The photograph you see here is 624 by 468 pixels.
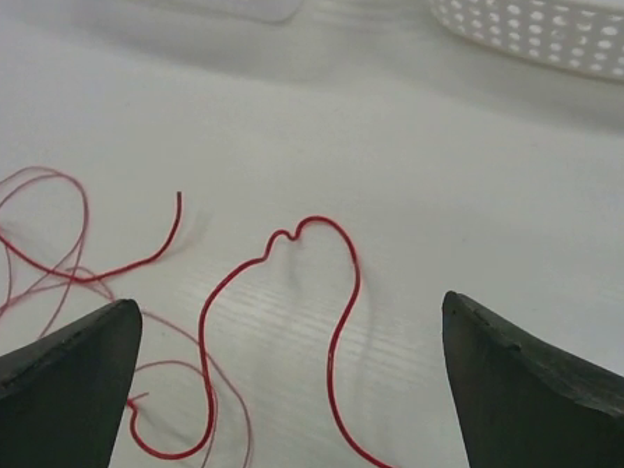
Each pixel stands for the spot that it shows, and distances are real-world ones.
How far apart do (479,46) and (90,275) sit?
28.3 cm

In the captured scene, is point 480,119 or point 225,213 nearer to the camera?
point 480,119

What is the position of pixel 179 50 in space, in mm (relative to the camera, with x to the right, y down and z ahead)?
(-97, -133, 401)

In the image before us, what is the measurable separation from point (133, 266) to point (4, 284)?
0.098m

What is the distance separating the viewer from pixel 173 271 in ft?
1.105

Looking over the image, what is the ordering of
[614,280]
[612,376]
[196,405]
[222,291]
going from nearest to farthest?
[612,376], [614,280], [196,405], [222,291]

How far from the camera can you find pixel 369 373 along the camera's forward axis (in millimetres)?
285

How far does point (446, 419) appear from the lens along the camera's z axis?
10.52 inches

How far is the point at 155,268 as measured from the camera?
0.341m

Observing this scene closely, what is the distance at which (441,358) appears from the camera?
278mm

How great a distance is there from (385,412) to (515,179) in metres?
0.143

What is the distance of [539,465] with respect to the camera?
0.286 ft

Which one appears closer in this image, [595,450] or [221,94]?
[595,450]

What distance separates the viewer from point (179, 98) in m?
0.385

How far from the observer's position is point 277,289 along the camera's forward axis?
31.5cm

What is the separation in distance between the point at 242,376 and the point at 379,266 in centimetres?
9.6

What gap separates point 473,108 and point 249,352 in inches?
7.52

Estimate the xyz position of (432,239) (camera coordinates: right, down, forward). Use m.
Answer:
(0.065, 0.003, 0.302)

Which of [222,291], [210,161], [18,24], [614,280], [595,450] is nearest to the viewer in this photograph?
[595,450]

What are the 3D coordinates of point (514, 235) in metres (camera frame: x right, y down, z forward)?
(0.107, 0.001, 0.291)

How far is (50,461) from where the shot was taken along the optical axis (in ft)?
0.316

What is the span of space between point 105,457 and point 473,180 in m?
0.244

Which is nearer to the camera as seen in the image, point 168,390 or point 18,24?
point 168,390
